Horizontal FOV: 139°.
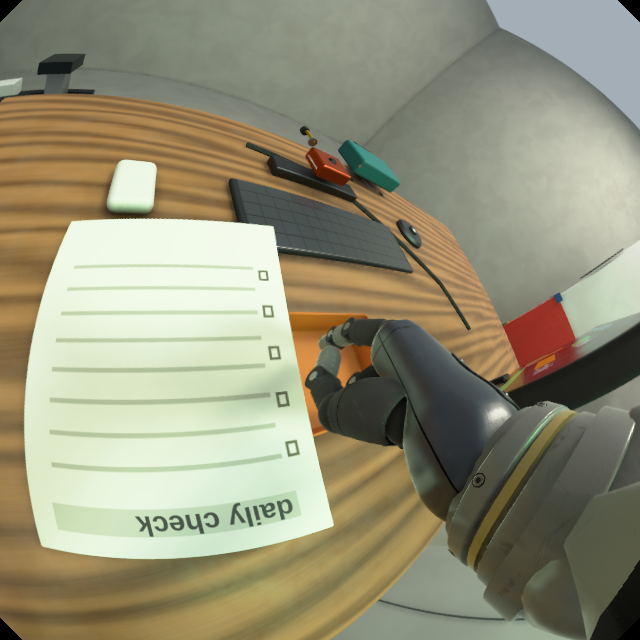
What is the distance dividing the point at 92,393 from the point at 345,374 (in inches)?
11.70

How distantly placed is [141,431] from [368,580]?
31.7 cm

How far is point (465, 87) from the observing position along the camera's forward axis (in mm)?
2518

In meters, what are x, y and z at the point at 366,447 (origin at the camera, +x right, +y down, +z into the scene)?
(0.062, 0.169, 0.317)

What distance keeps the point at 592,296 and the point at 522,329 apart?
691 millimetres

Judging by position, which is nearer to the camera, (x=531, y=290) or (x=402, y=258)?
(x=402, y=258)

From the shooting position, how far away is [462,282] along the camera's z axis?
1.04 m

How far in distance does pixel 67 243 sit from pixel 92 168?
6.13 inches

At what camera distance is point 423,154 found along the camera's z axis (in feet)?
10.91

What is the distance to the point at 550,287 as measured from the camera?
227.9 cm

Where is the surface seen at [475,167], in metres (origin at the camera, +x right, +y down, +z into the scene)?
(2.155, -2.114, 2.779)

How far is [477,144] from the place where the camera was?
2.67 meters

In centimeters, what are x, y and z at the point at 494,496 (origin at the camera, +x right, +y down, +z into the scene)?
(4.2, 4.2, 4.3)

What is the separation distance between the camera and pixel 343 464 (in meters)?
0.28

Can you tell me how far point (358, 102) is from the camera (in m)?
3.19

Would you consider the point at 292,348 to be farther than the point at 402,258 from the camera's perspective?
No

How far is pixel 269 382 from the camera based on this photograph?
0.22 metres

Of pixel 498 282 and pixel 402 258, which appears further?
pixel 498 282

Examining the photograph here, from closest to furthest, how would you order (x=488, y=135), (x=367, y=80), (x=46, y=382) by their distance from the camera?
(x=46, y=382) → (x=488, y=135) → (x=367, y=80)

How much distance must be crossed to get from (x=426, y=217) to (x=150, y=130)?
124.3cm

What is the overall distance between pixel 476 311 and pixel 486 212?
2741 millimetres

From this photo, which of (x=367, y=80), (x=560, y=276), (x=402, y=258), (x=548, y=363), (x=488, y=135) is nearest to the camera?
(x=548, y=363)

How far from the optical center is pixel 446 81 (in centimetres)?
270.5
